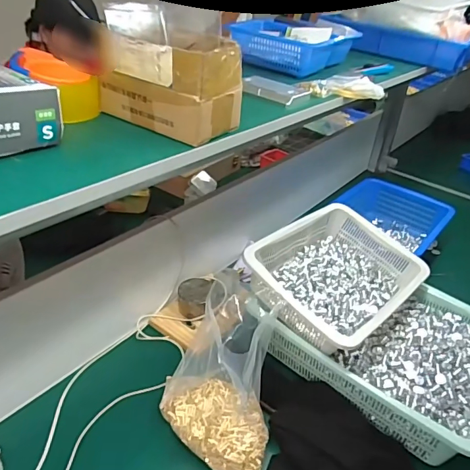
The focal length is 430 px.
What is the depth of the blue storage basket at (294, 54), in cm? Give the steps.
Opposite edges: (227, 28), (360, 36)
Real span ≈ 30.5 cm
Span in the image = √((360 - 227)² + (36 - 28)²) = 133 px
Distance = focal length × real span / span in the image = 430 × 30.5 / 133 = 98.6 cm
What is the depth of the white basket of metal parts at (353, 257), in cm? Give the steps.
Opposite edges: (258, 240), (361, 343)
Real span ≈ 27.6 cm
Span in the image = √((361 - 258)² + (343 - 240)²) = 146 px
Distance = focal length × real span / span in the image = 430 × 27.6 / 146 = 81.3 cm
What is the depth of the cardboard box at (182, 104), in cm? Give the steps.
Opposite edges: (99, 91), (242, 91)
Real span ≈ 18.3 cm
Span in the image = 242 - 99 = 143 px
Distance = focal length × real span / span in the image = 430 × 18.3 / 143 = 55.0 cm
